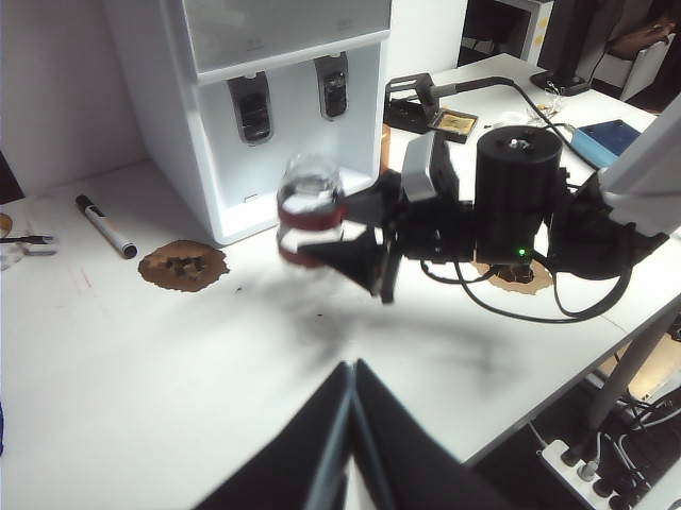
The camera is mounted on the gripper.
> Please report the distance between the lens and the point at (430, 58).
0.96 meters
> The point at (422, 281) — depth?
0.55 meters
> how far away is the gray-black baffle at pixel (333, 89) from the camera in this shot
0.55 meters
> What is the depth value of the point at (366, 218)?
0.46 meters
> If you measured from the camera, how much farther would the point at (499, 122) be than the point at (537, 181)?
0.49 meters
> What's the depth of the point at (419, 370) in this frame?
0.47 meters
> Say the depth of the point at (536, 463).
1.14 meters
